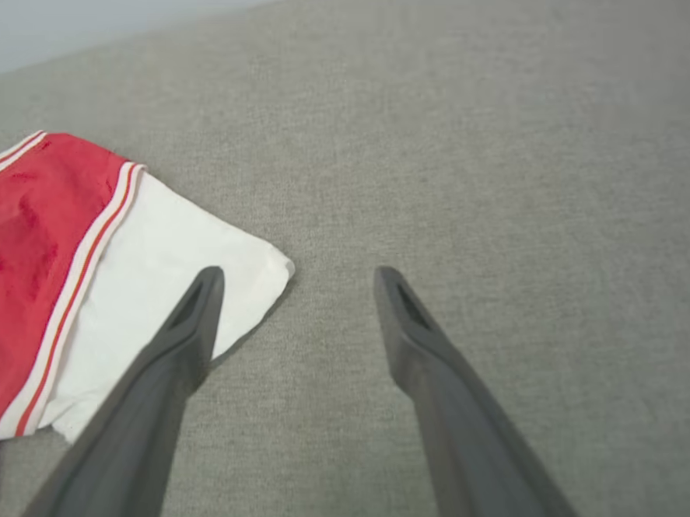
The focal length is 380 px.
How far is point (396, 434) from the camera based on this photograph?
0.155m

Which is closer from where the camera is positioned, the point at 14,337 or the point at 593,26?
the point at 14,337

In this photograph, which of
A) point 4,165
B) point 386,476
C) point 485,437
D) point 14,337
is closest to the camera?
point 485,437

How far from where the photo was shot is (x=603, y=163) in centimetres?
20.5

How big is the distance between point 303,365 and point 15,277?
0.179 metres

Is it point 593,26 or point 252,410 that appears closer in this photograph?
point 252,410

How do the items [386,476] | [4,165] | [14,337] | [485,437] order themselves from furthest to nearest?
[4,165], [14,337], [386,476], [485,437]

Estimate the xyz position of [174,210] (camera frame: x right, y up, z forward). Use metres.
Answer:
(-0.098, 0.028, 0.206)

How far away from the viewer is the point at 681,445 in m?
0.146

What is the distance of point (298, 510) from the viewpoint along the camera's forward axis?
147 mm

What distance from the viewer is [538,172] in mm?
205

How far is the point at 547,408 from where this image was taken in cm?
15.5

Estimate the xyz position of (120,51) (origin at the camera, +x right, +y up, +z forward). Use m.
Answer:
(-0.213, 0.198, 0.329)

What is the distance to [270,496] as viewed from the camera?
0.149 meters

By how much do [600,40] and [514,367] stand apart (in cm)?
22.6

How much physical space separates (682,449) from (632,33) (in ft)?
0.819

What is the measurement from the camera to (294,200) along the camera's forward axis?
0.676 feet

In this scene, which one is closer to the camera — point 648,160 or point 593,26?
point 648,160

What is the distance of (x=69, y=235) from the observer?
0.204m

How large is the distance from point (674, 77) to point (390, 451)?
0.863 feet

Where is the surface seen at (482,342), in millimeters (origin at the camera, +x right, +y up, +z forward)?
(57, -35, 168)

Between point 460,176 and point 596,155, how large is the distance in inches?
2.72

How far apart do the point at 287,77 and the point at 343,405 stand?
219 millimetres
